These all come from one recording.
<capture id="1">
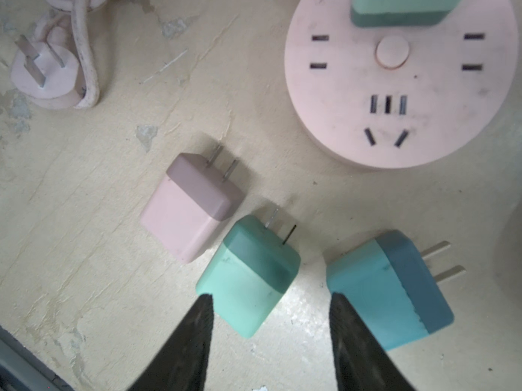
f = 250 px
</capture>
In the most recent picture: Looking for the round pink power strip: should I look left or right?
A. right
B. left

A

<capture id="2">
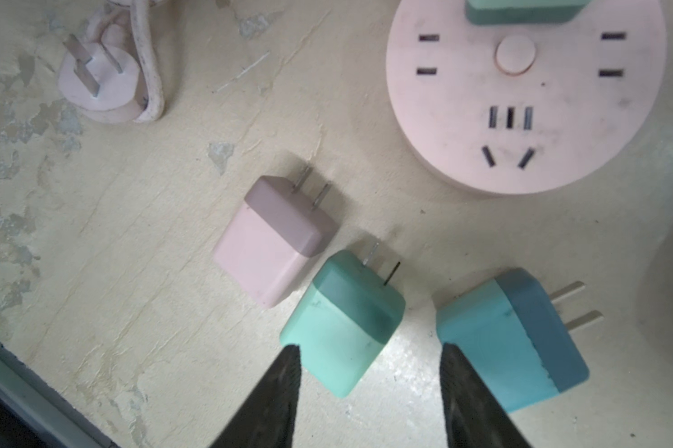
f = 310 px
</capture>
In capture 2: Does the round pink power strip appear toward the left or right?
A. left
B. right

B

